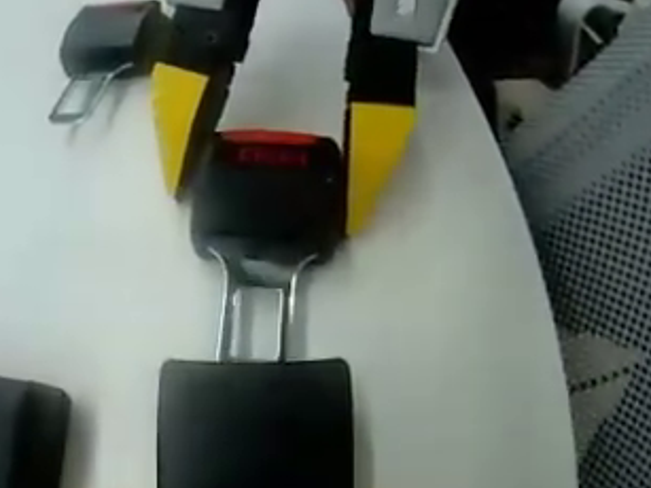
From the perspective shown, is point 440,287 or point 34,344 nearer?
point 34,344

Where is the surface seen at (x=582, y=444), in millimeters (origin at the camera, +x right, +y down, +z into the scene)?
(108, 76, 149)

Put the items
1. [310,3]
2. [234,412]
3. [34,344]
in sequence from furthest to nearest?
[310,3] > [34,344] > [234,412]

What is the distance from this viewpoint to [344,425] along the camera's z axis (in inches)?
4.60

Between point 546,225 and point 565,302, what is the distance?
0.116 ft

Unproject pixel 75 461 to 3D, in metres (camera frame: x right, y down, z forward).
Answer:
(-0.081, 0.072, 0.119)

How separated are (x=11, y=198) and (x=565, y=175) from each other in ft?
0.812

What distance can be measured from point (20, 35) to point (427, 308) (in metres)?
0.297

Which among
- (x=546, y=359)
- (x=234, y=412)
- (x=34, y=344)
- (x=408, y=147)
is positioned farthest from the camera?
(x=408, y=147)

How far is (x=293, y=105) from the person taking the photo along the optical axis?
21.0 centimetres

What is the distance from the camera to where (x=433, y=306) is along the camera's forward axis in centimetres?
16.6

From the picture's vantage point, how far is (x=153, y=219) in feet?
0.552

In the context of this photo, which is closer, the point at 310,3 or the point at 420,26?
the point at 420,26

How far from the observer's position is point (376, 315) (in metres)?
0.161

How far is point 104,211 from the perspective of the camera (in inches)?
6.60

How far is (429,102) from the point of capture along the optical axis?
0.224 metres

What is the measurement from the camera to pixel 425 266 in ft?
0.572

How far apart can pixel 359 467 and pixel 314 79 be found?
0.180 meters

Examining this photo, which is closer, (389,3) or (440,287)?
(389,3)

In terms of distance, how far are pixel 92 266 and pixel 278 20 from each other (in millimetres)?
181

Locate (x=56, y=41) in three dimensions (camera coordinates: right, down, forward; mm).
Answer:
(-160, -132, 225)

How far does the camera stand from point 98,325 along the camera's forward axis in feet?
0.473

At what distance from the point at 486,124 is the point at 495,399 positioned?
141mm
